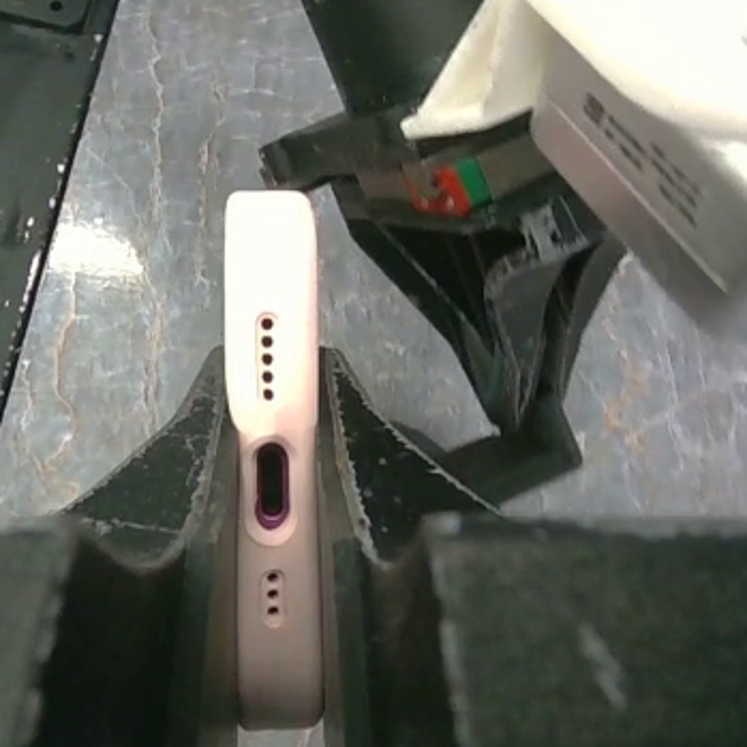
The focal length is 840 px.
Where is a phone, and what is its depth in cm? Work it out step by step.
Position in the image: (270, 343)
Opposite edges: (269, 191), (275, 728)
Size in pixels = √((275 - 269)² + (728 - 191)²) = 537 px
Actual size ≈ 6.5 cm
Distance = focal length · actual size / size in pixels = 840 · 6.5 / 537 = 10.2 cm
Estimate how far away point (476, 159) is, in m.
0.131
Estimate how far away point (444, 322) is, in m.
0.234
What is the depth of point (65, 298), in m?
0.406
